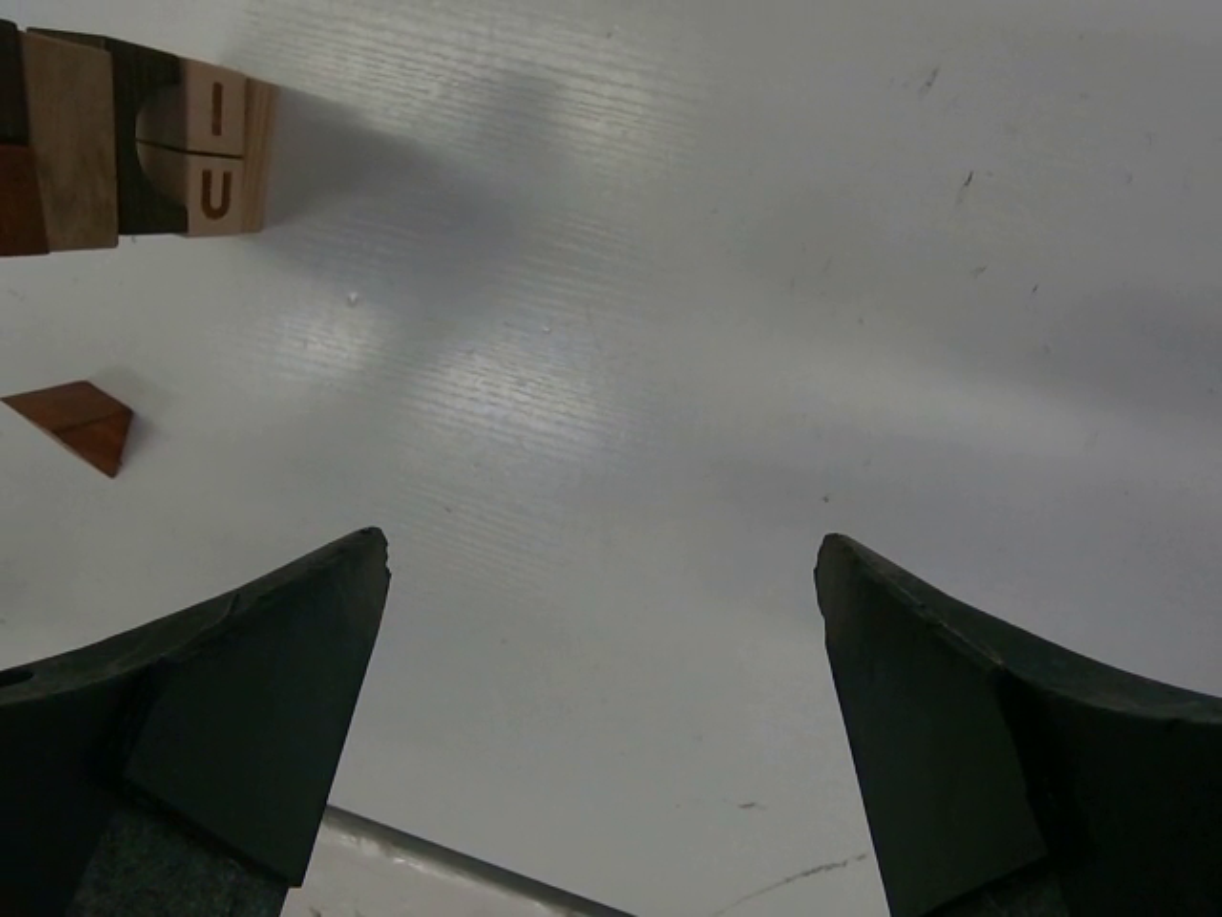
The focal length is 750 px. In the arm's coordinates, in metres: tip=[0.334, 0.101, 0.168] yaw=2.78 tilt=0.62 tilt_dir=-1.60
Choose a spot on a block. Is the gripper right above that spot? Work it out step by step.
Block: pixel (69, 96)
Going straight down, the gripper lands at: (707, 391)
Error right in the picture ≈ -0.177 m
Error up in the picture ≈ 0.099 m
Picture right, in the arm's axes = (cos(yaw), sin(yaw)) = (cos(2.78), sin(2.78)) = (-0.935, 0.354)
Picture up, in the arm's axes = (-sin(yaw), cos(yaw)) = (-0.354, -0.935)
Move = error right × picture right + error up × picture up = -0.177 × (-0.935, 0.354) + 0.099 × (-0.354, -0.935) = (0.130, -0.155) m
Target = tip + move = (0.334, 0.101) + (0.130, -0.155) = (0.464, -0.054) m
Length of the move = √(0.130² + (-0.155)²) = 0.202 m
Lined up (within 0.02 m)? 0.202 ≥ 0.02, so no
